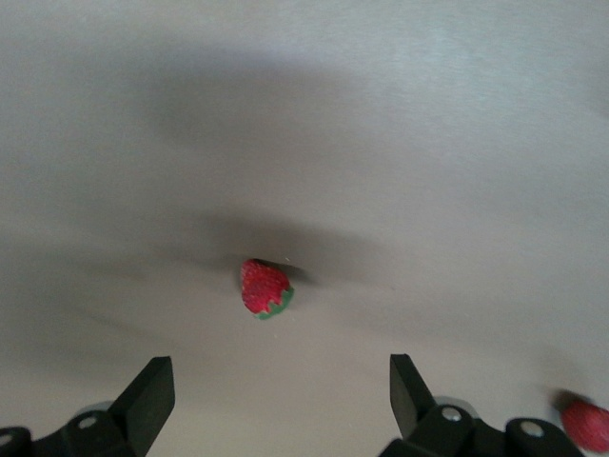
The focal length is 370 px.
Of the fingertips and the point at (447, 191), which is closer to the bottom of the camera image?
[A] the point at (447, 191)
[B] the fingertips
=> [B]
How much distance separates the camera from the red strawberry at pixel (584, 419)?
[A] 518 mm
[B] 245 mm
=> [B]
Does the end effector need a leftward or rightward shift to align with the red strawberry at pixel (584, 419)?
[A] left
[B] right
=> [B]
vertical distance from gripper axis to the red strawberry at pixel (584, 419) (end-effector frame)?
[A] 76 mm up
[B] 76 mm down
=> [B]
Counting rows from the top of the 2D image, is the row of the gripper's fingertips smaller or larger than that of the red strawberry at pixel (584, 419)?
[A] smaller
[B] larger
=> [A]
